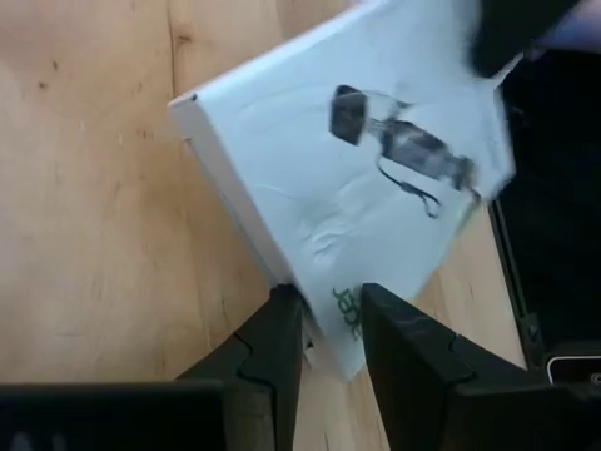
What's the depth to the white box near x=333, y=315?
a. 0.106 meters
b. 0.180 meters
a. 0.106 meters
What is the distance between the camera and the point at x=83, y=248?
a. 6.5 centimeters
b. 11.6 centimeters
b. 11.6 centimeters
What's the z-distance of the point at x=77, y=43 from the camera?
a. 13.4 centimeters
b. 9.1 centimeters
a. 13.4 centimeters
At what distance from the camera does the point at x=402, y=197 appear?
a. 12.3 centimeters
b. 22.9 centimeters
a. 12.3 centimeters
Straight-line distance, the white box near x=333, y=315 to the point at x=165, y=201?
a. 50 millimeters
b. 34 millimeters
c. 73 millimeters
c. 73 millimeters
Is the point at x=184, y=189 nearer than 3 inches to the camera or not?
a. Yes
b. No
b. No
